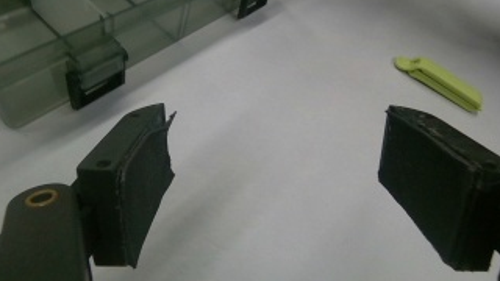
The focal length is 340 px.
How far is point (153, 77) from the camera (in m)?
0.181
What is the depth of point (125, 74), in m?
0.177
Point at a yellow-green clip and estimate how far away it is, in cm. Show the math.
Location: (424, 69)
Edge pixels: (401, 56), (480, 104)
Span in the image = sqrt((480 - 401)**2 + (104 - 56)**2) = 92 px
Real span ~ 6.2 cm
Depth = focal length * real span / span in the image = 340 * 6.2 / 92 = 22.9 cm
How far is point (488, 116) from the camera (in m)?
0.246
